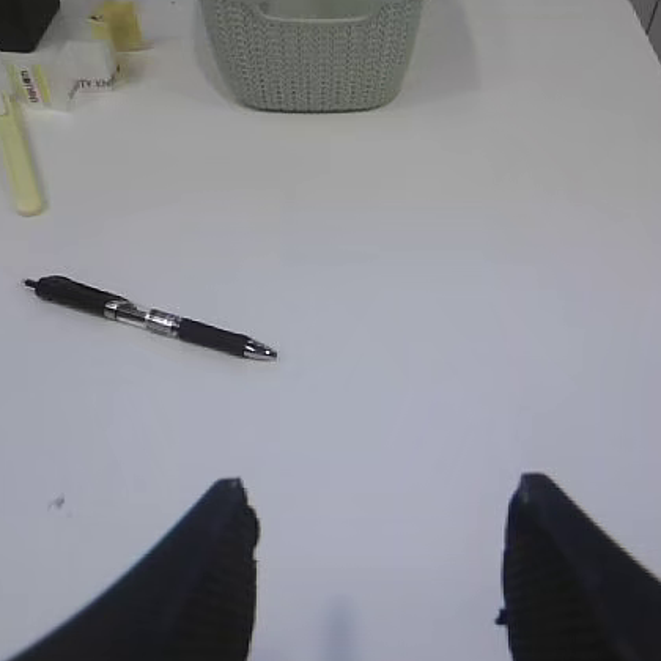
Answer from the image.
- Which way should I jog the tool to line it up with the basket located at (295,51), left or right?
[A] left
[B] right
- [A]
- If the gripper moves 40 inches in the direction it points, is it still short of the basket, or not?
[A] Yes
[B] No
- [B]
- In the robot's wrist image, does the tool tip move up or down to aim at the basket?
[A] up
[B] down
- [A]
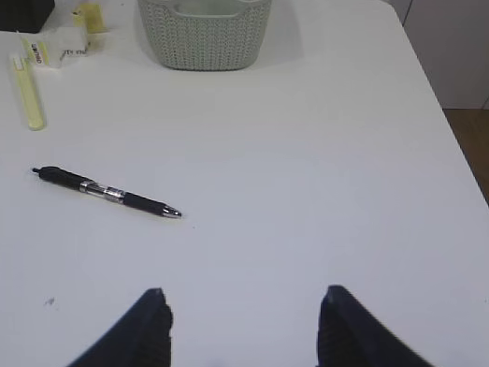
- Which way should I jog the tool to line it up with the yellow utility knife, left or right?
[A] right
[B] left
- [B]
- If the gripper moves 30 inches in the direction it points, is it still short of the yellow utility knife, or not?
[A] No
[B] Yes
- [A]
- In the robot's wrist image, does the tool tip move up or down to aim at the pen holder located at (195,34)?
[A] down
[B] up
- [B]
